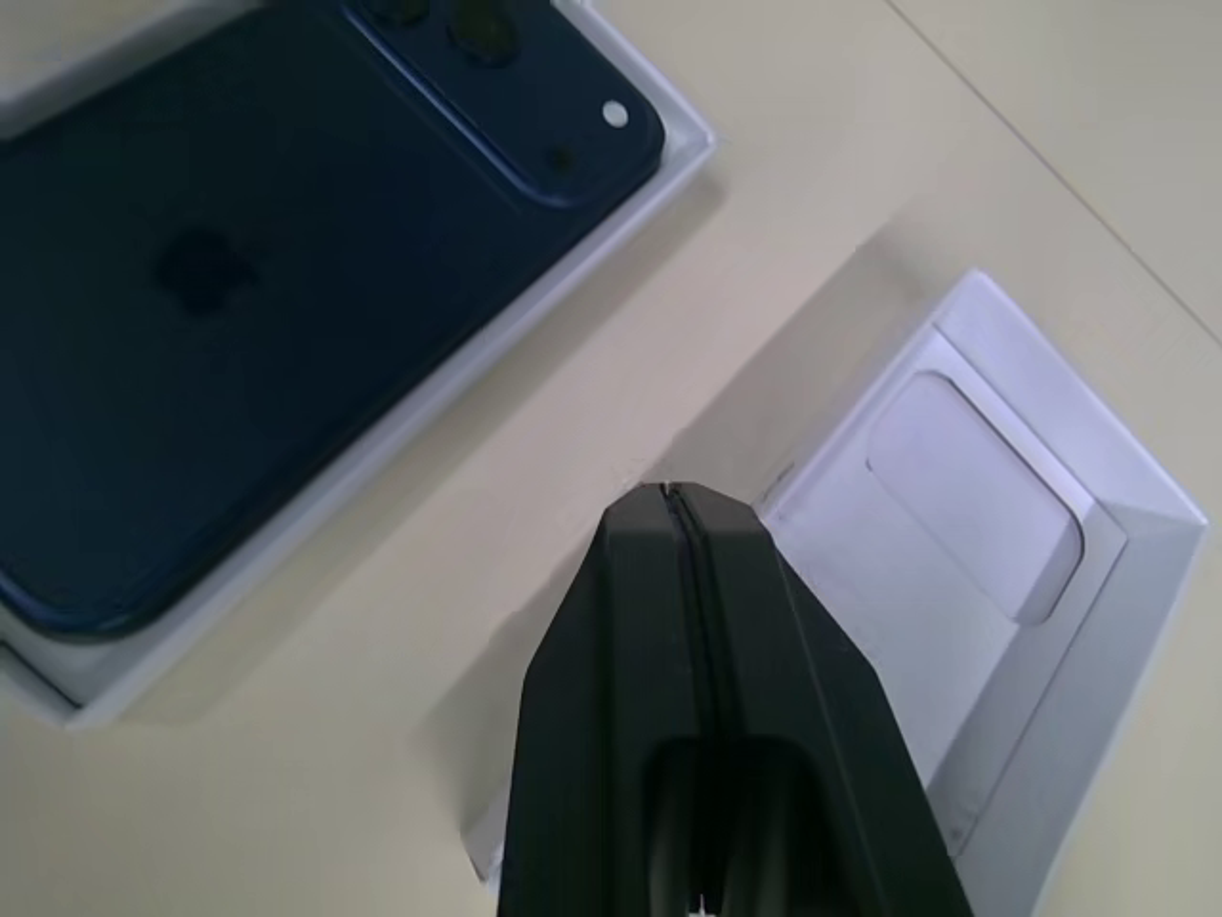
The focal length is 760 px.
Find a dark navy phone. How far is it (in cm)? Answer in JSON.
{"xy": [455, 157], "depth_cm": 17.0}
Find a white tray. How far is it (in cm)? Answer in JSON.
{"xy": [79, 686], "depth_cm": 12.9}
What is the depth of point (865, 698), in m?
0.063
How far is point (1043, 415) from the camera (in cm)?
20.8
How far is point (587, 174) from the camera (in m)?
0.180
